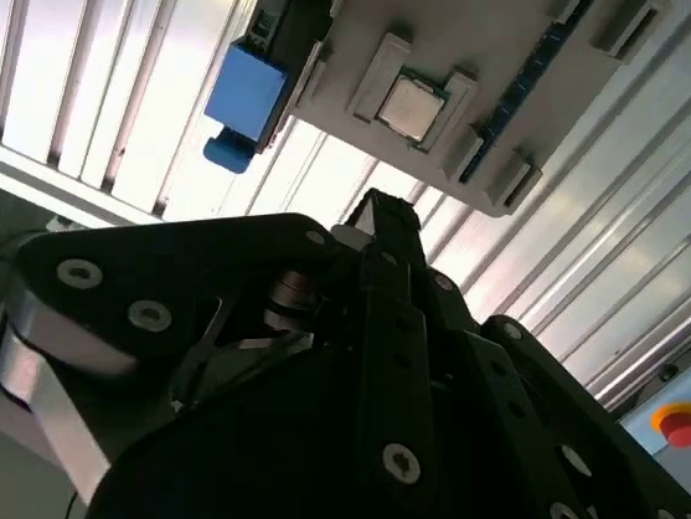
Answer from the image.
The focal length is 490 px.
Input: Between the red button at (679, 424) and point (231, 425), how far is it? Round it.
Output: My estimate is 45 centimeters.
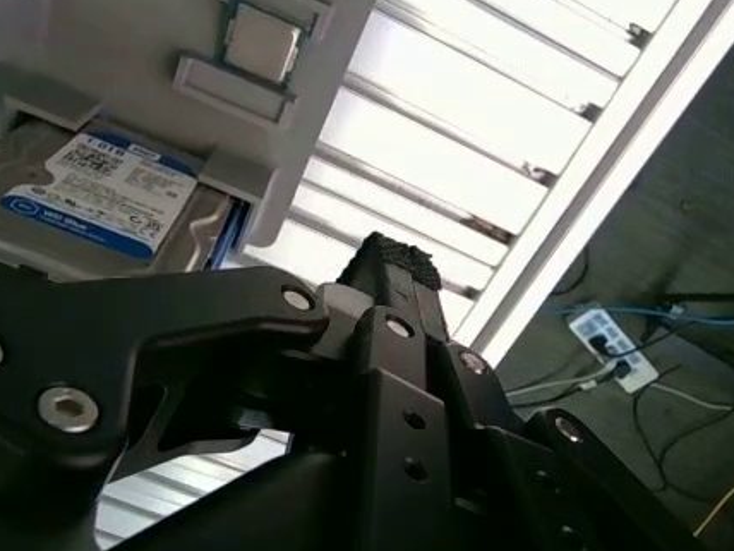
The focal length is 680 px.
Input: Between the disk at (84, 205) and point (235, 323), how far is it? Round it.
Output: My estimate is 20 centimeters.
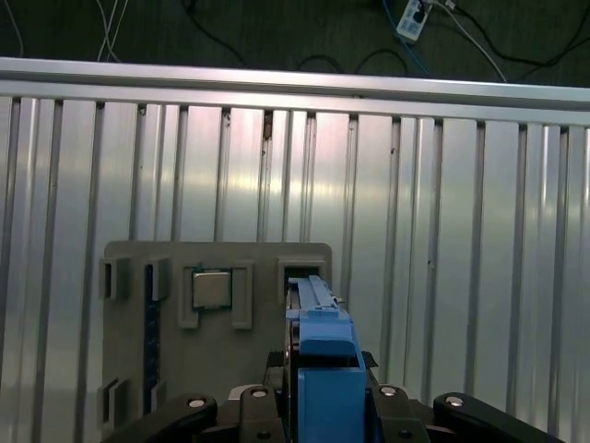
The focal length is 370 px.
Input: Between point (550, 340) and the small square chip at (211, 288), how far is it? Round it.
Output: My estimate is 32 centimeters.
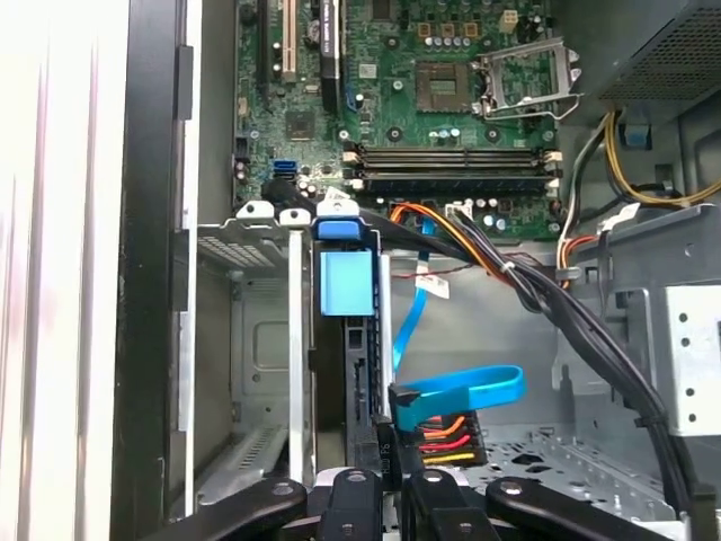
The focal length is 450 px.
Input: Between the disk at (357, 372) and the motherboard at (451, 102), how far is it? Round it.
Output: My estimate is 24 centimeters.
